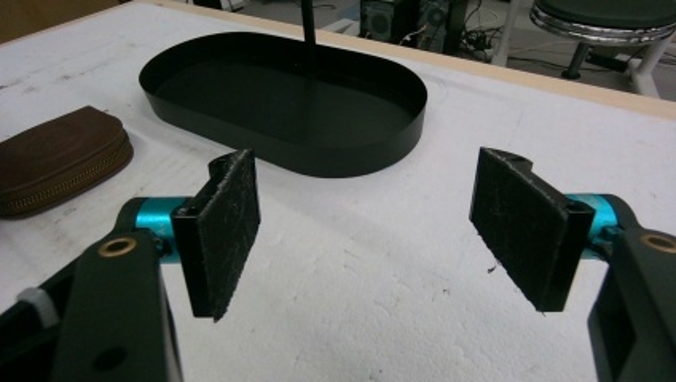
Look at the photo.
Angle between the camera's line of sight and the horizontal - 45 deg
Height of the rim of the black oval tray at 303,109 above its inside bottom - 2.8 cm
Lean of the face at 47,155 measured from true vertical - 88 deg
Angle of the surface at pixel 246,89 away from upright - 89 deg
